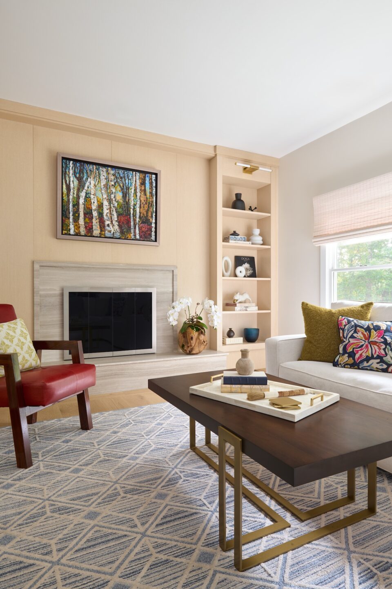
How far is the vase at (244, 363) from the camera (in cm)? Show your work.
Edge pixels: (244, 348), (244, 375)
True size ≈ 13.5 cm
Size in the image = 375 - 348 = 27 px
Focal length ≈ 360 px
Distance from the camera = focal length · true size / size in the image = 360 · 13.5 / 27 = 180.0 cm
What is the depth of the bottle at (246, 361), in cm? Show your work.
Edge pixels: (244, 348), (244, 375)
True size ≈ 13.5 cm
Size in the image = 375 - 348 = 27 px
Distance from the camera = focal length · true size / size in the image = 360 · 13.5 / 27 = 180.0 cm
